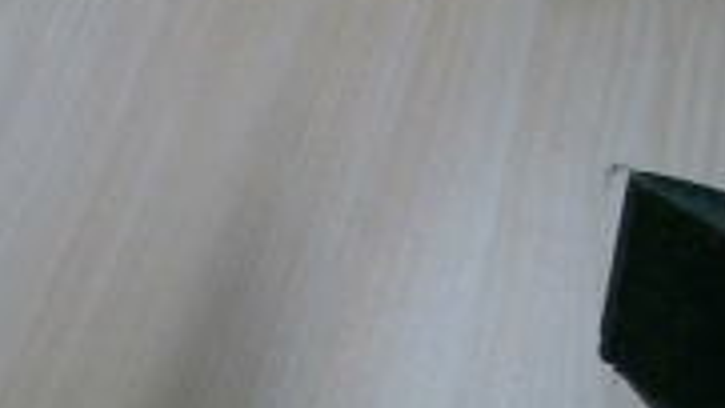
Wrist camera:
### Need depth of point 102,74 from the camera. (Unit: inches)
8.0

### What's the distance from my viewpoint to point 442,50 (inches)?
9.2

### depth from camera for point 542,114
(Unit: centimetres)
23.4

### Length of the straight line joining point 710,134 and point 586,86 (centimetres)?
3.4

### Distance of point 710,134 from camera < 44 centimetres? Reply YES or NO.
YES

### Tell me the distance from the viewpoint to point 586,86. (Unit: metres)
0.242

